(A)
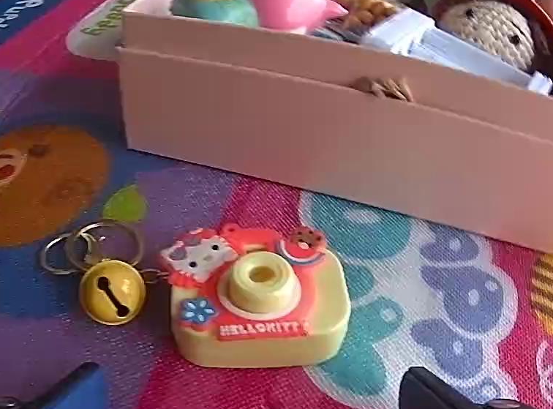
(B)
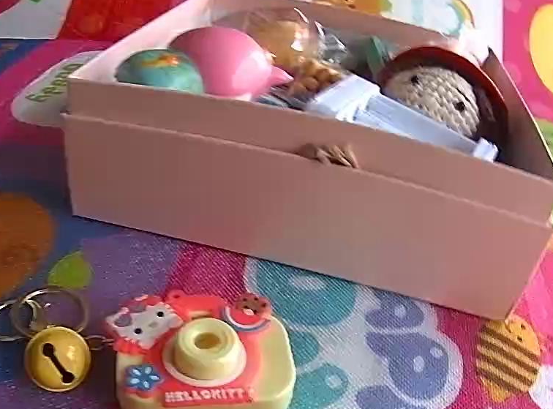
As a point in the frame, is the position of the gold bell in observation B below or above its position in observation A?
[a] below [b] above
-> [a] below
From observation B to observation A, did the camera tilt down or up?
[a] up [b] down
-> [b] down
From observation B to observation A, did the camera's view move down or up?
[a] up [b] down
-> [b] down
